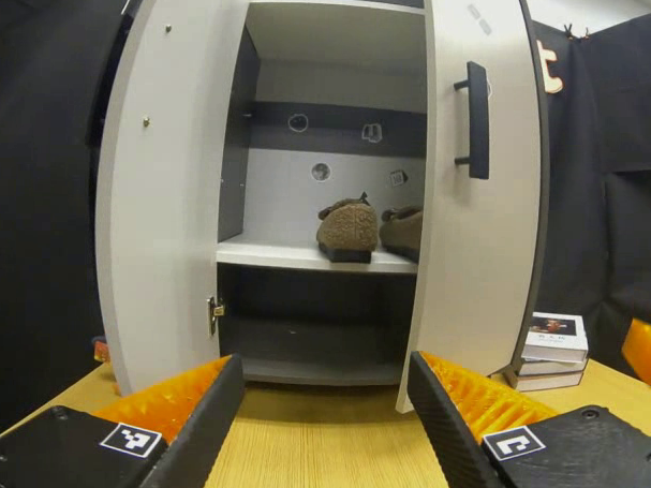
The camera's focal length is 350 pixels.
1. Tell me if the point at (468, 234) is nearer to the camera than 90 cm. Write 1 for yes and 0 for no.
1
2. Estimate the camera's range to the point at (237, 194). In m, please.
0.589 m.
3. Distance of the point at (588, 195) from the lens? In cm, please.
93.4 cm.
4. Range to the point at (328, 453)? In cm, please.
39.7 cm.
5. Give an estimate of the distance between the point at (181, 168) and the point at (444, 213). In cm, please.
27.5 cm.
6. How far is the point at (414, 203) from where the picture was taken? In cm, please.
67.5 cm.
